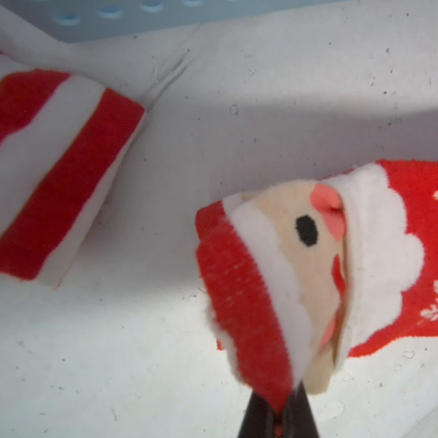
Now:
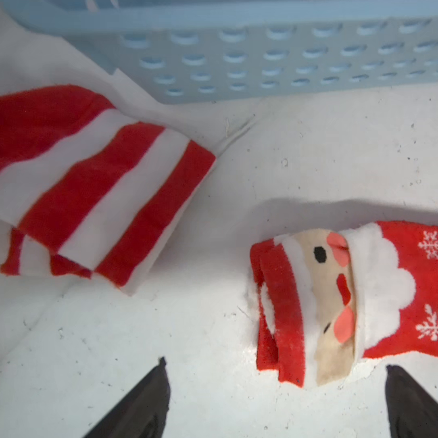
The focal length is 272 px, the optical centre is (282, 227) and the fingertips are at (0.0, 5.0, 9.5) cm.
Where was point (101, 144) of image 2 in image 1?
out of view
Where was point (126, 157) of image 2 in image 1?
[12, 113]
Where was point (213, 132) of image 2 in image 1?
[139, 77]
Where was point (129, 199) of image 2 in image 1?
[20, 169]
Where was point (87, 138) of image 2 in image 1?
out of view
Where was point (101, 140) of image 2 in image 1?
out of view
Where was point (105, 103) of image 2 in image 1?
out of view
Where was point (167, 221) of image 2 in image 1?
[87, 194]
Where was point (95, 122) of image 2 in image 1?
out of view
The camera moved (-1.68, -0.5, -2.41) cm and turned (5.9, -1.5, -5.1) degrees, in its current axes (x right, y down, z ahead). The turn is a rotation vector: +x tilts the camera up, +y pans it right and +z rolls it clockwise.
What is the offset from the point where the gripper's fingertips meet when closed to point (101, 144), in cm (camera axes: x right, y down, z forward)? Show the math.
In image 1: out of view, so can't triangulate
Depth: about 12.4 cm
Right of the camera: about -8.3 cm
Down from the camera: about -3.6 cm
Offset = (right, down, depth) - fingertips = (-8.3, -3.6, 12.4) - (0.0, 5.0, 9.5) = (-8.3, -8.6, 2.9) cm
Between the fingers? no
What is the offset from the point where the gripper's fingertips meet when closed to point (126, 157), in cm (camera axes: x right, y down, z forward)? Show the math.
In image 1: (12, 113)
Lens distortion: small
Corrected for the turn = (12, 113) rotated by (-5.9, 1.5, 5.1) degrees = (45, 126)
Parallax in x = 45 - 126 = -81 px
Pixels from centre = 45 - 282 = -237 px
Depth = (focal length * move right - pixels from centre * move ahead) / parallax = (272 * (-1.68) - (-237) * (-2.41)) / (-81) = (-456.96 - 571.17) / (-81) = -1028.13 / (-81) = 12.7 cm
Right of the camera: about -7.3 cm
Down from the camera: about -3.1 cm
Offset = (right, down, depth) - fingertips = (-7.3, -3.1, 12.7) - (0.0, 5.0, 9.5) = (-7.3, -8.1, 3.2) cm
Between the fingers? no
